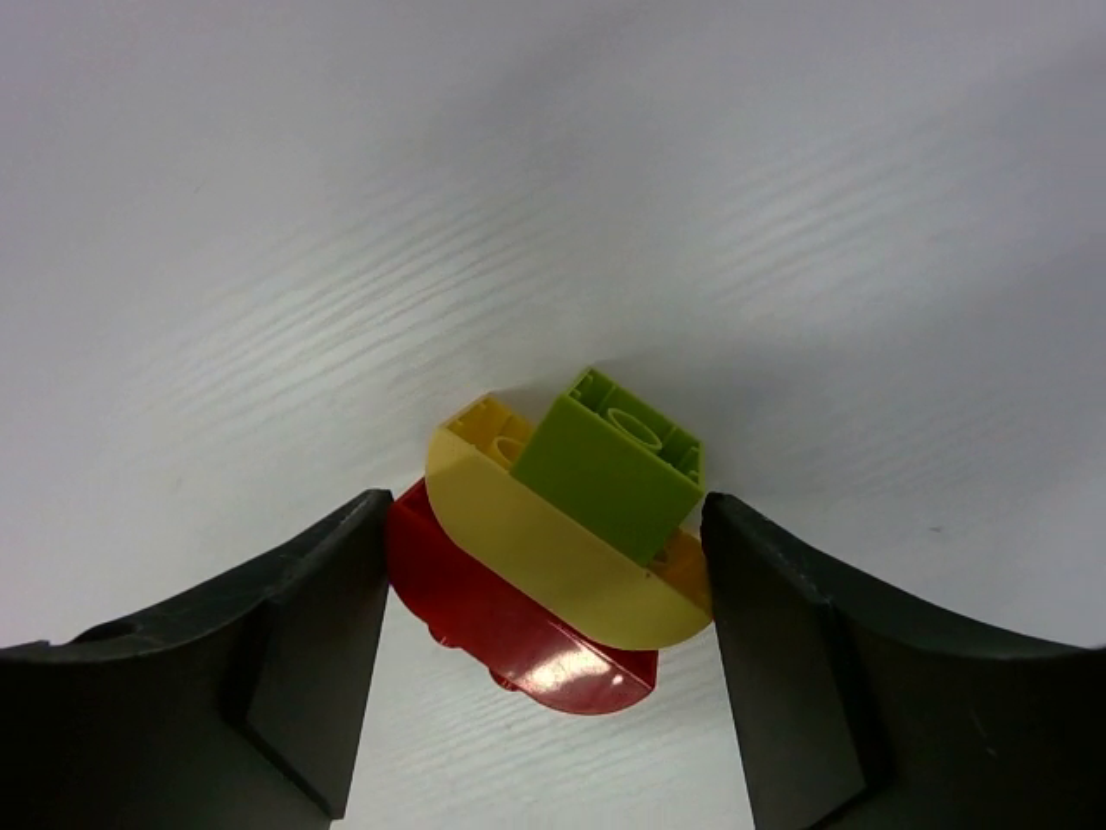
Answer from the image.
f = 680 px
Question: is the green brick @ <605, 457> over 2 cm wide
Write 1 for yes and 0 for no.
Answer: 1

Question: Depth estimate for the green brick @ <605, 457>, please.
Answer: About 122 mm.

